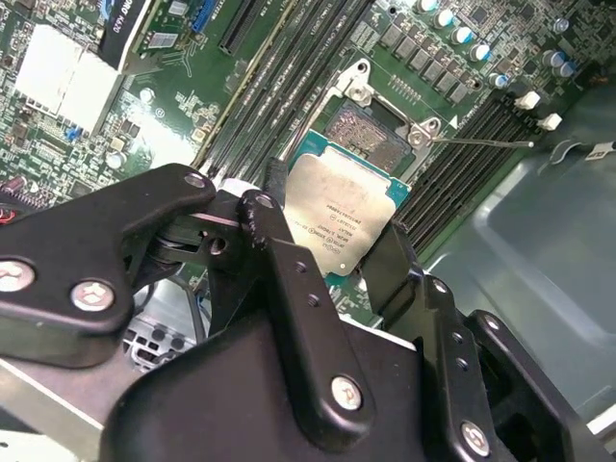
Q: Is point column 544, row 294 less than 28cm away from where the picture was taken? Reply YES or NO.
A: YES
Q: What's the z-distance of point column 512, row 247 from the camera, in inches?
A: Estimated at 8.7in.
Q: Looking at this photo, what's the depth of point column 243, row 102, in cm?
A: Point column 243, row 102 sits about 22.3cm away.
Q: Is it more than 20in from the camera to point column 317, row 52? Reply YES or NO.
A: NO
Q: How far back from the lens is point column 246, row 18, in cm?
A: Roughly 20.3cm.
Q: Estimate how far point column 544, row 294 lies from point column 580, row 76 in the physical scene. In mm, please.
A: Somewhere around 138mm.
